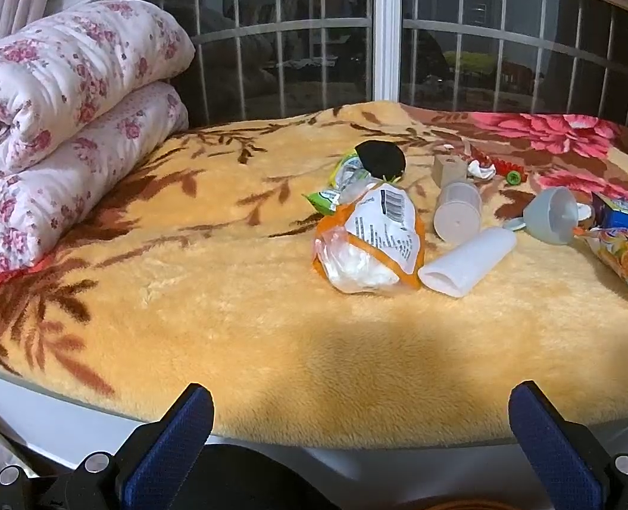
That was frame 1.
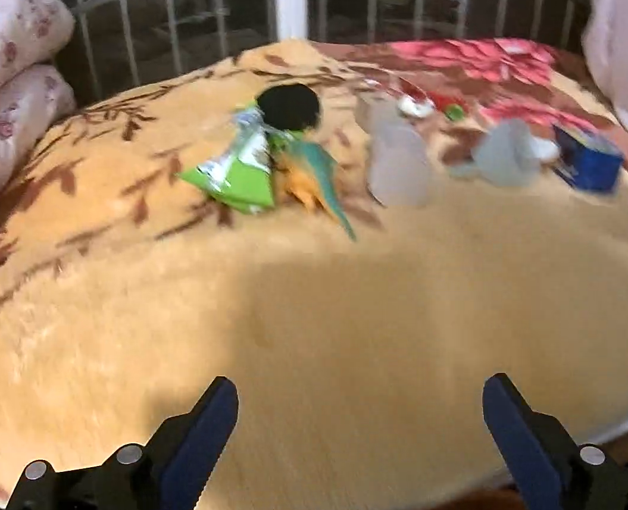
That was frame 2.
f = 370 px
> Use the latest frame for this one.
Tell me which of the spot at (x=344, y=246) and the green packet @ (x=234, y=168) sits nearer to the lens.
The spot at (x=344, y=246)
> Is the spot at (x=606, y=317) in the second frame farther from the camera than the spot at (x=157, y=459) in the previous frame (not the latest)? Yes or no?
Yes
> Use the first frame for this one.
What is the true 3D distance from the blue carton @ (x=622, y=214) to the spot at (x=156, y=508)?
Roughly 0.456 m
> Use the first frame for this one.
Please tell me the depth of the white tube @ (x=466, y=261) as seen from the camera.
Roughly 0.241 m
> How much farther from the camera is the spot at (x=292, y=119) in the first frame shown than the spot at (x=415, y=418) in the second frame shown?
0.619 m
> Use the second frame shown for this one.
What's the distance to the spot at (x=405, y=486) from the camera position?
Roughly 0.127 m
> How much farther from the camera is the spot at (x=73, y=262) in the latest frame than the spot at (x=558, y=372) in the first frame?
0.046 m
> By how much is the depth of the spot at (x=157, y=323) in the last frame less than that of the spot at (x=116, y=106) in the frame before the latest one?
0.349 m
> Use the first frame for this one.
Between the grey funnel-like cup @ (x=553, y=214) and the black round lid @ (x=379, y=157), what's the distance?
Roughly 0.215 m
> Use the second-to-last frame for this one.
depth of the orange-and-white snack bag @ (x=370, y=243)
Roughly 0.256 m
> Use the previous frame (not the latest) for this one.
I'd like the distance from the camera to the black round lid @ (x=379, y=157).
Roughly 0.436 m
